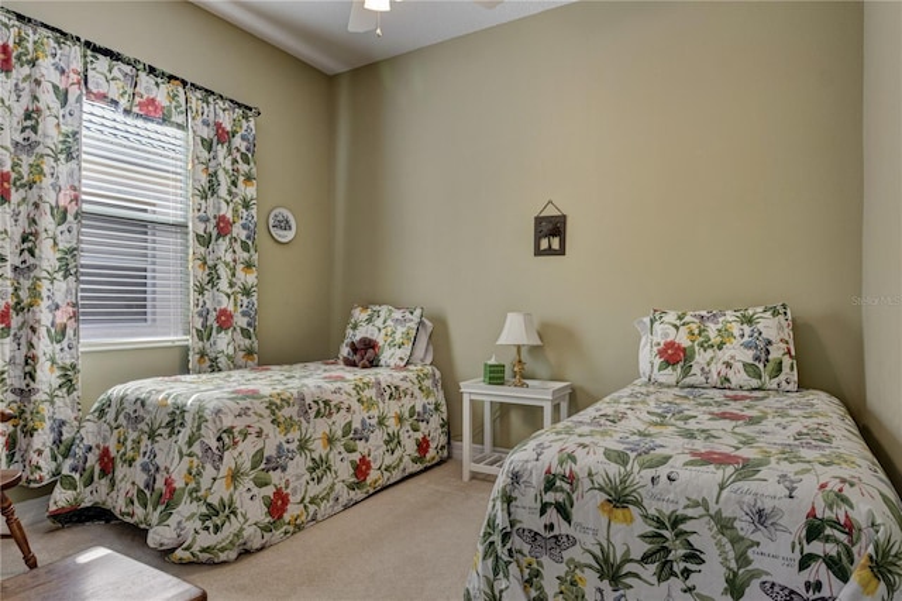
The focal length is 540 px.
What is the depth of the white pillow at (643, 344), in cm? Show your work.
Endpoints: (642, 317), (645, 380)
Real size ≈ 32.9 cm
Apparent size = √((645 − 642)² + (380 − 317)²) = 63 px
Depth = focal length × real size / apparent size = 540 × 32.9 / 63 = 282.0 cm
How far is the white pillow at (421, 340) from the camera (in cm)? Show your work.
Endpoints: (426, 317), (414, 364)
Real size ≈ 32.8 cm
Apparent size = √((426 − 414)² + (364 − 317)²) = 49 px
Depth = focal length × real size / apparent size = 540 × 32.8 / 49 = 361.5 cm
